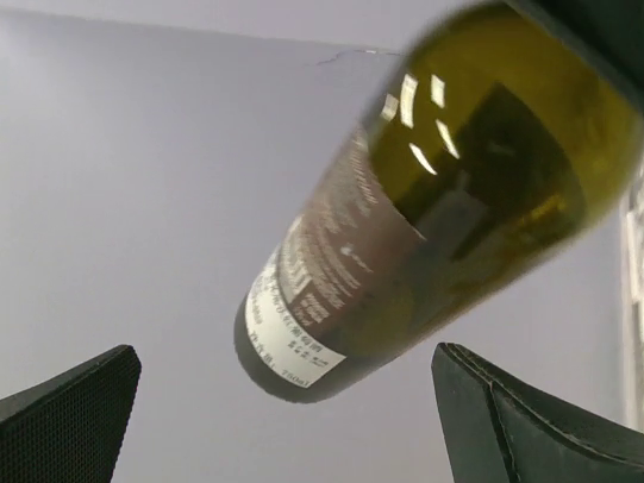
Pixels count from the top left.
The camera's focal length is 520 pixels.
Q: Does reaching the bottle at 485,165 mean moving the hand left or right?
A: right
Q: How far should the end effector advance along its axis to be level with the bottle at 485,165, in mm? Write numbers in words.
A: twenty-four millimetres
